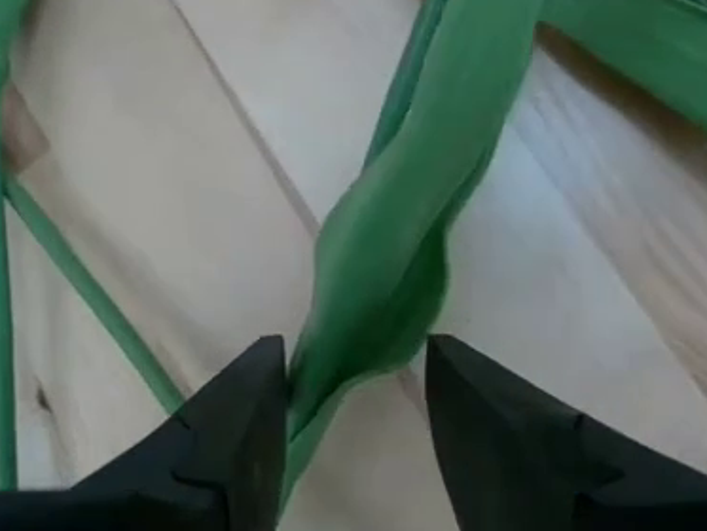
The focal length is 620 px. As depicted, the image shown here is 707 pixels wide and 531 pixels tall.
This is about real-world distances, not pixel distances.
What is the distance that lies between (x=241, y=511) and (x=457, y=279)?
2.91 inches

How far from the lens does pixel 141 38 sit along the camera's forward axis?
139 millimetres

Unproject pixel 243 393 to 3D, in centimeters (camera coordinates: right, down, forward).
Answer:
(-1.4, 1.6, 7.9)

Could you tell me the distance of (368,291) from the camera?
10.6 centimetres

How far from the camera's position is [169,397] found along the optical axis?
13.3 centimetres

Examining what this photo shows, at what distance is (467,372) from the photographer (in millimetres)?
89

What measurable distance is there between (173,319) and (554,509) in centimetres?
9.4

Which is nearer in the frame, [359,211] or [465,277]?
[359,211]

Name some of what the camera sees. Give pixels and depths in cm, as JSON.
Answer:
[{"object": "red tulip", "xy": [404, 239], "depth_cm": 10.5}]

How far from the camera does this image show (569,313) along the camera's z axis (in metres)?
0.124

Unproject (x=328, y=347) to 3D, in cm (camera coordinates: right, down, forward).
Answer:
(-0.4, 1.4, 10.6)

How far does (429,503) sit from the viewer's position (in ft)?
0.417

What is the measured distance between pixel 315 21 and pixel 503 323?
0.246 ft

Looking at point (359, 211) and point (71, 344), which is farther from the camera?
point (71, 344)

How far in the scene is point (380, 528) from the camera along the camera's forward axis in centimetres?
12.8

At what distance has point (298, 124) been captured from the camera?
133mm

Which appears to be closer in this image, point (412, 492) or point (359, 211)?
point (359, 211)

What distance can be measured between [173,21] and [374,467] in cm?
10.8
